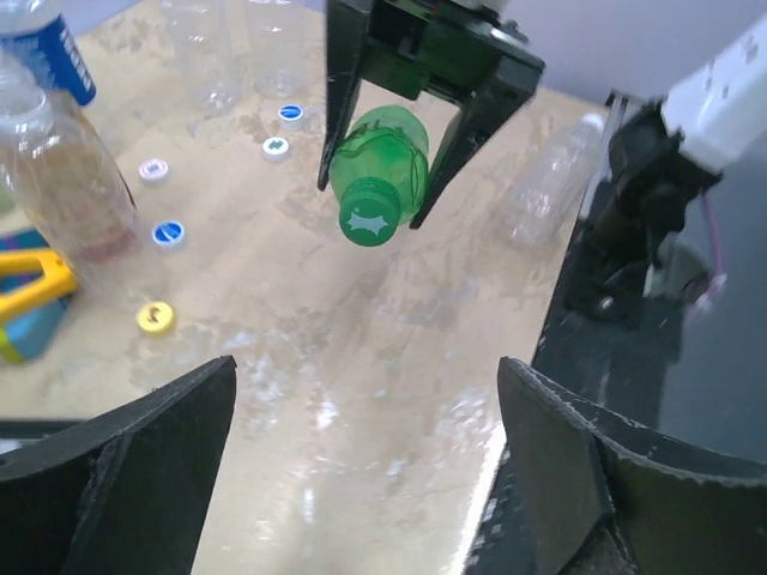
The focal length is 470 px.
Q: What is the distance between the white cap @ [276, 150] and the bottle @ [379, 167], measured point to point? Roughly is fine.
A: ~32 cm.
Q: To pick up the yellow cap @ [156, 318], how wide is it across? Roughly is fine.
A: ~3 cm.
